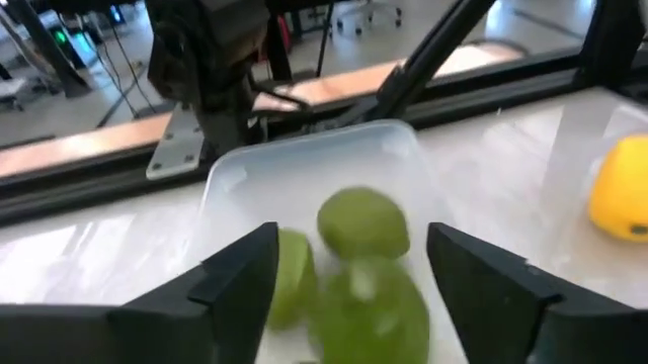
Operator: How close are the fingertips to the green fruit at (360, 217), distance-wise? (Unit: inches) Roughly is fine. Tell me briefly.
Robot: About 3 inches straight-line.
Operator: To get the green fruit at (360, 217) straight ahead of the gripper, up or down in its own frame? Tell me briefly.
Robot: You'd move down.
